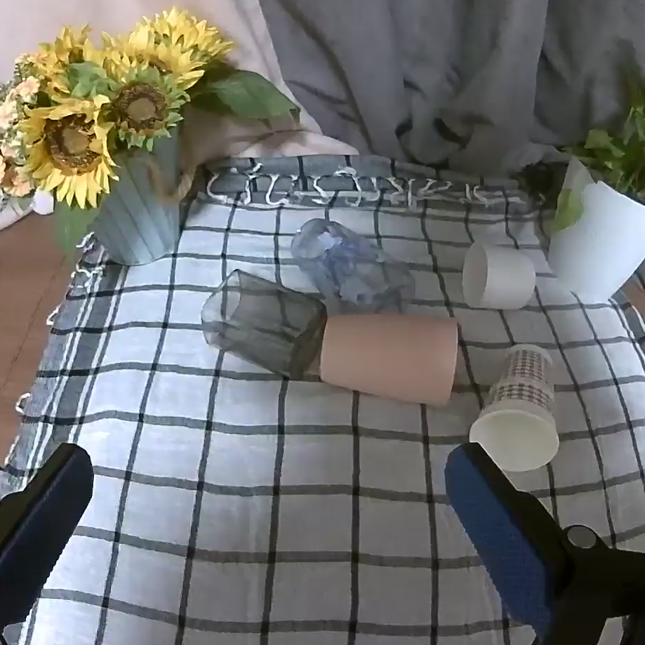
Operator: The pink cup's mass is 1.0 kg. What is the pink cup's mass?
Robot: 1.0 kg
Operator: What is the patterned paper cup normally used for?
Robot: It is normally used for holding drinks.
Operator: How much is the width of the item at [389, 356] (inches)?
Robot: 2.7 in
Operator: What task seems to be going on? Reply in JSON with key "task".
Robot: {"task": "picking up or sorting cups on a cloth"}
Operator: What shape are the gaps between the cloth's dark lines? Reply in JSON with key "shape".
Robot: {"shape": "rectangular"}
Operator: What is the length of the item at [389, 356] at its widest or tallest, whichever is longer (inches)?
Robot: 4.2 in
Operator: Depth reading at the ribbed blue pot at [140, 213] (inches)?
Robot: 16.9 in
Operator: How far back from the lens is the small white cup at [497, 274] (inches)?
Robot: 14.8 in
